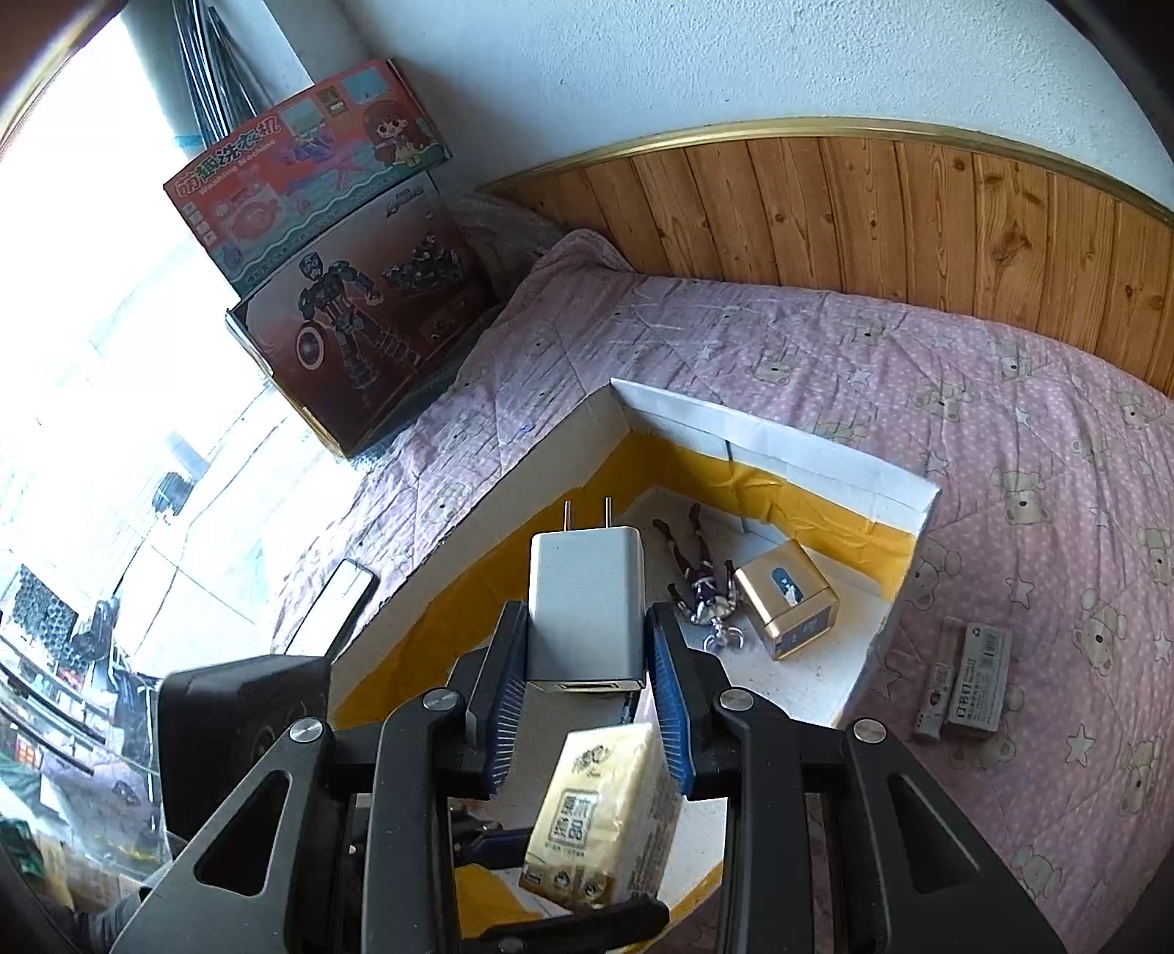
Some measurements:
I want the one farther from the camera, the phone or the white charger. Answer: the phone
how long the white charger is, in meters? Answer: about 0.043 metres
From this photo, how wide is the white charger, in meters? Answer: about 0.030 metres
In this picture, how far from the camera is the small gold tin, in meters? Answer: about 0.231 metres
